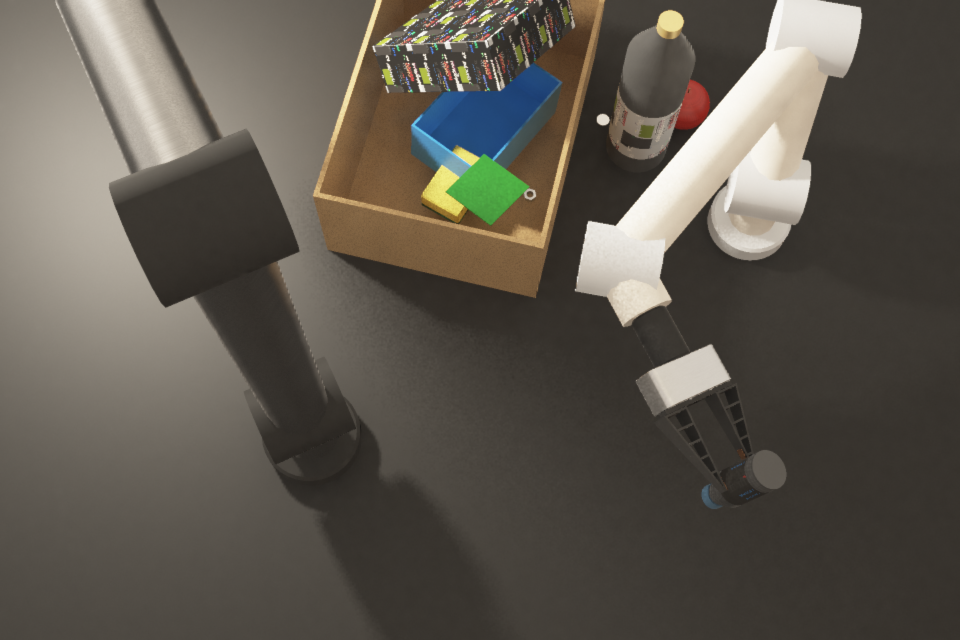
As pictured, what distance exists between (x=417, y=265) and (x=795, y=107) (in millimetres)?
540

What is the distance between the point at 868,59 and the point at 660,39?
49.4cm

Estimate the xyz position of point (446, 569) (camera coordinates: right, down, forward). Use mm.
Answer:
(-43, 318, 1501)

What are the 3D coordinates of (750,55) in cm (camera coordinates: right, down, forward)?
(40.7, -39.8, 177.0)

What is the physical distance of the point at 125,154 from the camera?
34.37 inches

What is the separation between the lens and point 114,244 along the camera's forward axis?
5.418ft

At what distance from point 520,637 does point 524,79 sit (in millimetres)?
772

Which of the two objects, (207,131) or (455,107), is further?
(455,107)

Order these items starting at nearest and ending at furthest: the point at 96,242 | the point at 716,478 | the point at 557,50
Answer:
1. the point at 716,478
2. the point at 96,242
3. the point at 557,50

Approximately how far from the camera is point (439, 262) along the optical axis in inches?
62.84

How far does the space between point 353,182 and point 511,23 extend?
356 mm

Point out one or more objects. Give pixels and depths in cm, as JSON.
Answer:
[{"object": "bin", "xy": [485, 121], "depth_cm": 169.2}, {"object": "bottle", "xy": [650, 94], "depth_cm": 150.2}]

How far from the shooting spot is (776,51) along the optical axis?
1.41 m

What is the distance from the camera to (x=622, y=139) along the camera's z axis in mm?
1634

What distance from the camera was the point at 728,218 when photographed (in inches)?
64.48

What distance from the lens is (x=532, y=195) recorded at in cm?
168.2

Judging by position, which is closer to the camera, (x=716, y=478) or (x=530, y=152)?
(x=716, y=478)

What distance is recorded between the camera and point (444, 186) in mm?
1620
